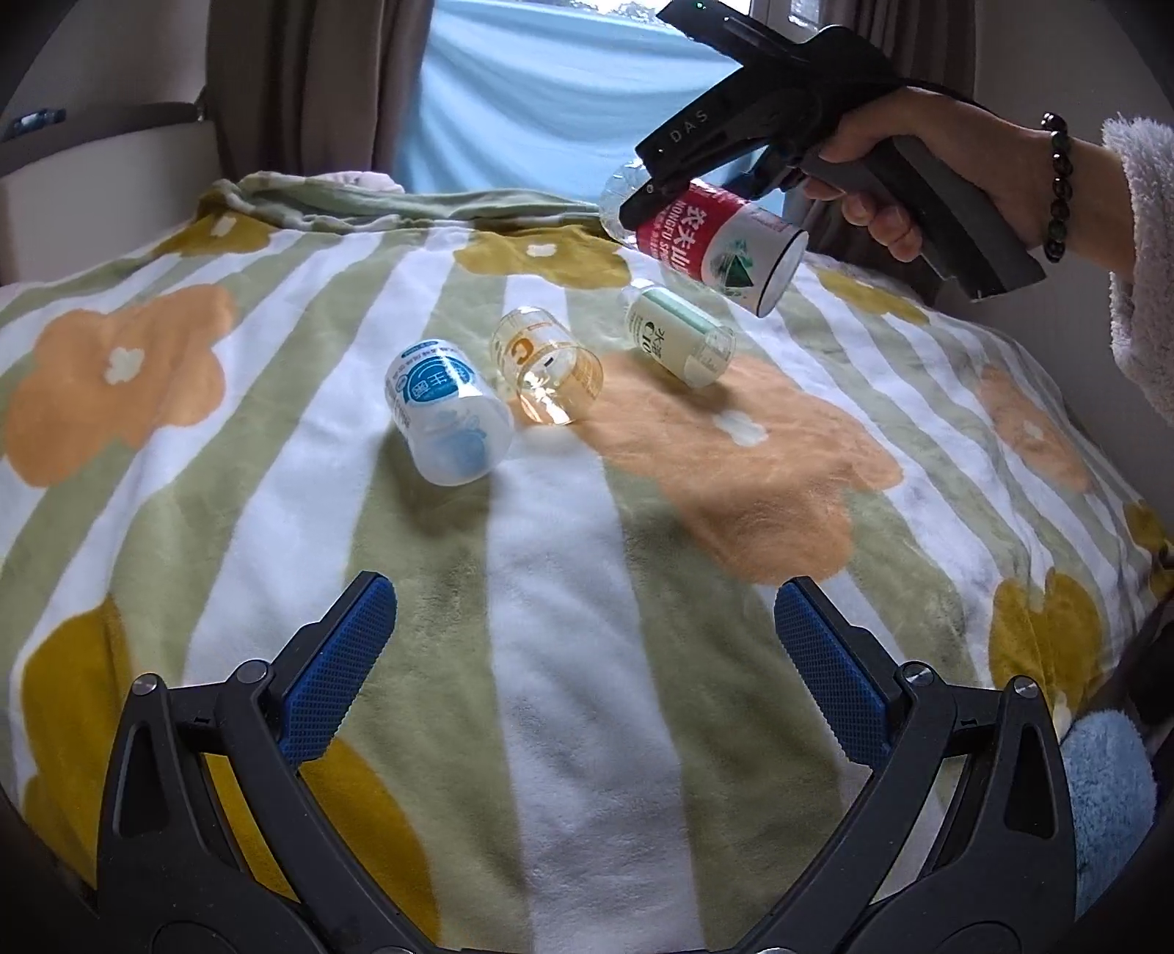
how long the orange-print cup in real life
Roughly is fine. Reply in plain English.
It's 4in long.

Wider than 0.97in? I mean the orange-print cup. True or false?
true

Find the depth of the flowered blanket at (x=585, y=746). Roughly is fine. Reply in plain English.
Somewhere near 6in.

